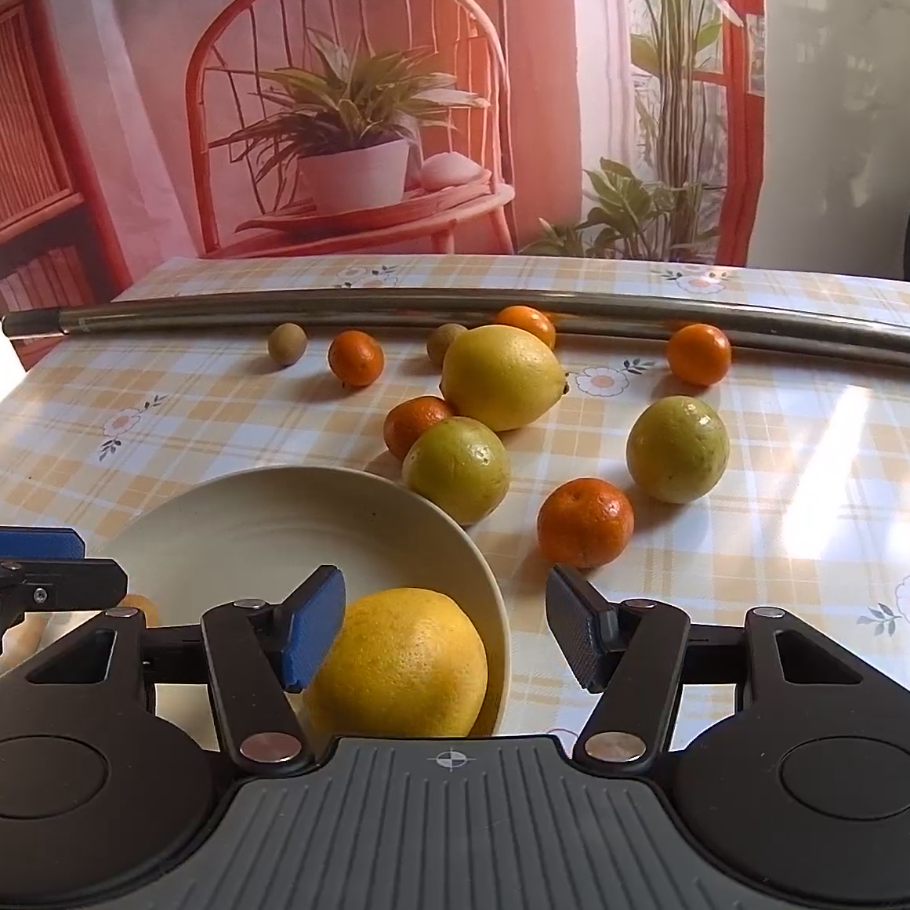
Question: Sweeping your gaze up the frame from its lower edge, which would you notice first, the small orange at (586, 519) or the large lemon at (499, 377)? Format: JSON
Answer: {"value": "the small orange"}

Question: Taking image rows numbered from the bottom, is the row of the large lemon at (499, 377) minus the row of the small orange at (586, 519) positive or negative? Format: JSON
Answer: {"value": "positive"}

